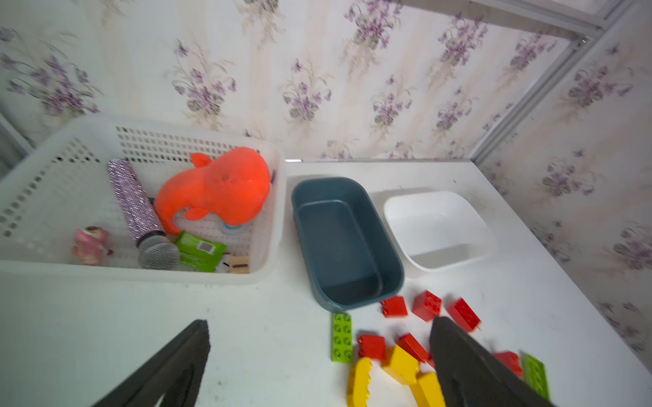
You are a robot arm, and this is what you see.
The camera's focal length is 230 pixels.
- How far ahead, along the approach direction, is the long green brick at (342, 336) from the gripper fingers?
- Approx. 17.3 centimetres
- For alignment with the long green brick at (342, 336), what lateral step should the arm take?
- 3.2 centimetres to the right
